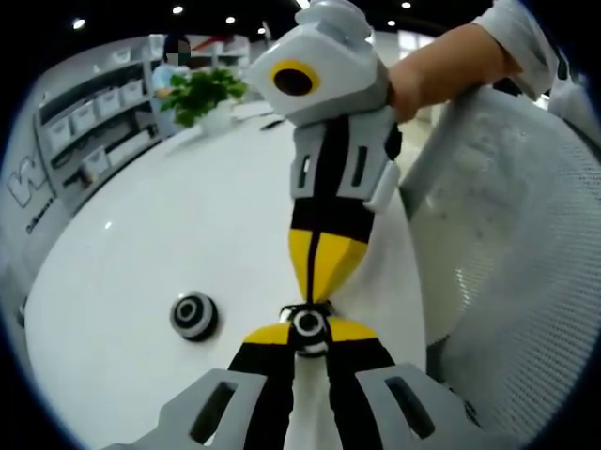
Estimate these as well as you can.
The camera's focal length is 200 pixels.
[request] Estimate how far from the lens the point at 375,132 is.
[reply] 10.2 centimetres
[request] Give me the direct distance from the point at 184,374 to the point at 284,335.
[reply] 10.5 centimetres
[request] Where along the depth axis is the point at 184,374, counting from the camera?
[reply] 10.5 centimetres
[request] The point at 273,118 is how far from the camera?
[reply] 70.1 centimetres
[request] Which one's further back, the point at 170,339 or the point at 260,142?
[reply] The point at 260,142
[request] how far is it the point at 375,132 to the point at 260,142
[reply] 44.3 centimetres
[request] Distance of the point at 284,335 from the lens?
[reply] 9.1 centimetres
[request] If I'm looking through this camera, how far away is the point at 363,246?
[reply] 11.1 centimetres
